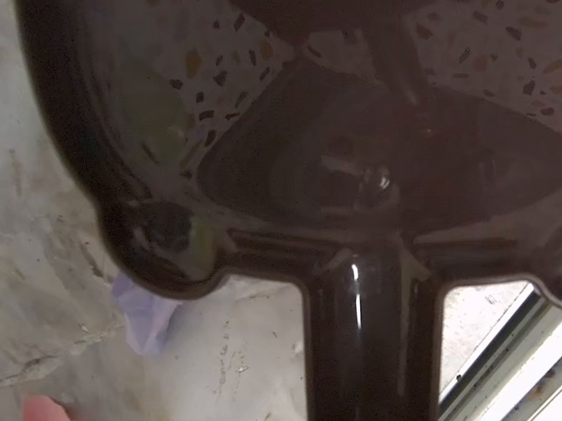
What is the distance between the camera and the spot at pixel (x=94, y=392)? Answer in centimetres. about 21.4 centimetres
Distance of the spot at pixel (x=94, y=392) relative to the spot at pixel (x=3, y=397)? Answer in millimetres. about 64 millimetres
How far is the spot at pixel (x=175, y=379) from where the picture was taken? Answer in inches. about 7.5 inches
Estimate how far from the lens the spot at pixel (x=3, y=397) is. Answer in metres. about 0.241 metres
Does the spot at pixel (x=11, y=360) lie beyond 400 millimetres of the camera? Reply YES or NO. NO
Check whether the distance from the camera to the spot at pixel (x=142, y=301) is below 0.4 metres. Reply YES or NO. YES
